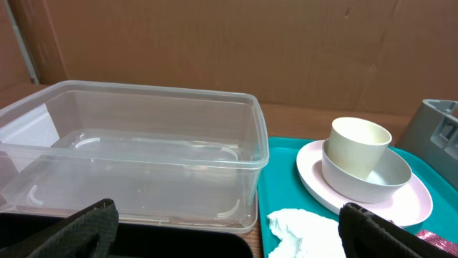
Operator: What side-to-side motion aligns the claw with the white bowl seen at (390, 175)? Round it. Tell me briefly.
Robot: 0.24 m right, approximately.
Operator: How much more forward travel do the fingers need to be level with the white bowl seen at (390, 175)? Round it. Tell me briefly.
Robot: 0.20 m more.
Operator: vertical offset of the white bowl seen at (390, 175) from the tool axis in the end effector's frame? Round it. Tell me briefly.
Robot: You'd move 0.14 m down.
